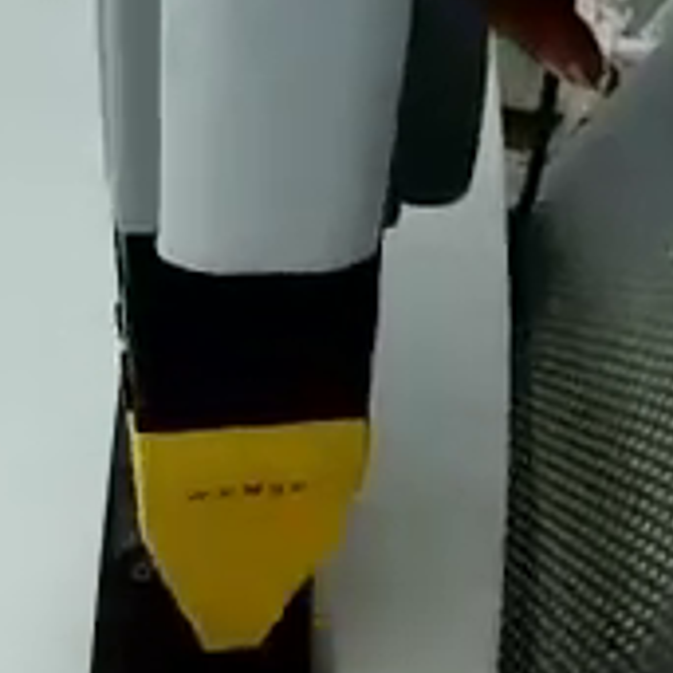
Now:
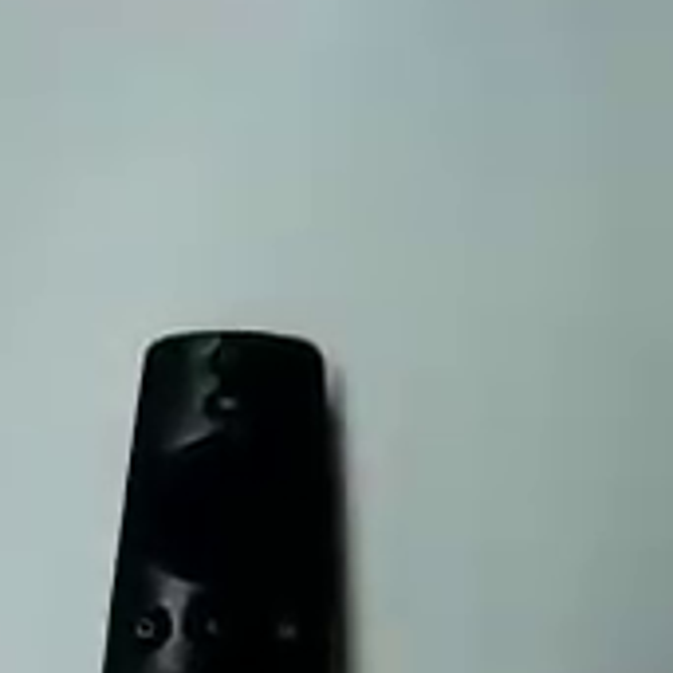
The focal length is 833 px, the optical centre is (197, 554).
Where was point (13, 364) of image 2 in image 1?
out of view
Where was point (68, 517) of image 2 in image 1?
out of view
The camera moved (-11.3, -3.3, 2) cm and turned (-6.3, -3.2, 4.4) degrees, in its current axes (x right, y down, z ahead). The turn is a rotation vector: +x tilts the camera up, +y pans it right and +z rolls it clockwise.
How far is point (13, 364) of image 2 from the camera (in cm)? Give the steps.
Match in image 1: out of view, so can't triangulate
Depth by eye ≈ 18.8 cm
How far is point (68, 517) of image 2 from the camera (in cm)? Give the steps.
Match in image 1: out of view, so can't triangulate
Depth by eye ≈ 17.0 cm
